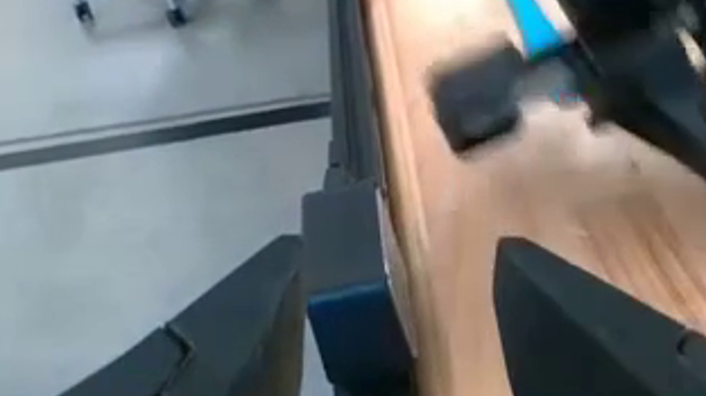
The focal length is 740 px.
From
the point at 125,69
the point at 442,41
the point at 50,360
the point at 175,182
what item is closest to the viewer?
the point at 442,41

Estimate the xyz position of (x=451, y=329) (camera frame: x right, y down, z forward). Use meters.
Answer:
(0.034, 0.045, 0.257)

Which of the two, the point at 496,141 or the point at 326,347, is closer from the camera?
the point at 326,347

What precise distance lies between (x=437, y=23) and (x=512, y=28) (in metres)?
0.043

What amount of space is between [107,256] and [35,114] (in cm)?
68.4

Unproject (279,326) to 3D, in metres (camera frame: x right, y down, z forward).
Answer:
(-0.008, 0.014, 0.081)

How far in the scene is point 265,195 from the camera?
5.193ft

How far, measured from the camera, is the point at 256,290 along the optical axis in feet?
0.279

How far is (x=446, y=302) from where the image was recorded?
266 millimetres

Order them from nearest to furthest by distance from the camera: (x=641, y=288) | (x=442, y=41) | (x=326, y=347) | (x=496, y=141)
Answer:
1. (x=326, y=347)
2. (x=641, y=288)
3. (x=496, y=141)
4. (x=442, y=41)

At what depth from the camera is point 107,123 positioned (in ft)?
6.196

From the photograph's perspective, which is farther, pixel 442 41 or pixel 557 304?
pixel 442 41

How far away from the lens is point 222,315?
78 mm

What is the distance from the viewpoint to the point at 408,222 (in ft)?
0.982

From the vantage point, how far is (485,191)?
304 mm

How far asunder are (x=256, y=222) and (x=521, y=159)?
1.244 m

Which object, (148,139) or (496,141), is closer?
(496,141)

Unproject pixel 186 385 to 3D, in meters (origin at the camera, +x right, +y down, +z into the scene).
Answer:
(-0.014, 0.016, 0.064)

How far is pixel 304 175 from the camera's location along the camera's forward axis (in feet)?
5.298

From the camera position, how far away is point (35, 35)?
2.346 m

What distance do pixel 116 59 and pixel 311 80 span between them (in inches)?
25.38

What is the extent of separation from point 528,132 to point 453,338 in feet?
0.373

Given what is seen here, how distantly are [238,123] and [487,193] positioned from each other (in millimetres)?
1542
